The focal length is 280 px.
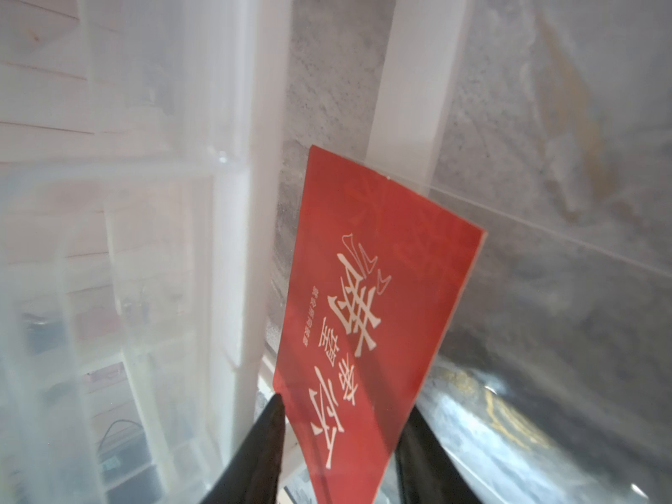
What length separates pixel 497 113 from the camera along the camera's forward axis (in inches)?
3.26

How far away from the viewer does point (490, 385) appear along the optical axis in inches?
3.81

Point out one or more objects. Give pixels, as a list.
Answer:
- clear drawer (244, 210)

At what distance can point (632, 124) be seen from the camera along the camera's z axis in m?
0.06

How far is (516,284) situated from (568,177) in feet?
0.10

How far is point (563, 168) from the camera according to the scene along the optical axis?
74 mm

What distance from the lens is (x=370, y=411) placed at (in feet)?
0.27

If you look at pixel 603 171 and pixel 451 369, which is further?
pixel 451 369

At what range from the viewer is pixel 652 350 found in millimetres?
67

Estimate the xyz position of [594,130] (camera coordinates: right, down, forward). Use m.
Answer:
(0.064, -0.028, 0.068)

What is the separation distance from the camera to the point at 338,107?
127 mm

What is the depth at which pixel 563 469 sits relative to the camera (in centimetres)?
8.5

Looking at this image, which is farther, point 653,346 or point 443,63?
point 443,63

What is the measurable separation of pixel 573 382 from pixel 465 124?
7.8 centimetres

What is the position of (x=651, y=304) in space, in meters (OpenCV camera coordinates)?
(0.075, 0.012, 0.066)

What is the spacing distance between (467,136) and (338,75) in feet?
0.22
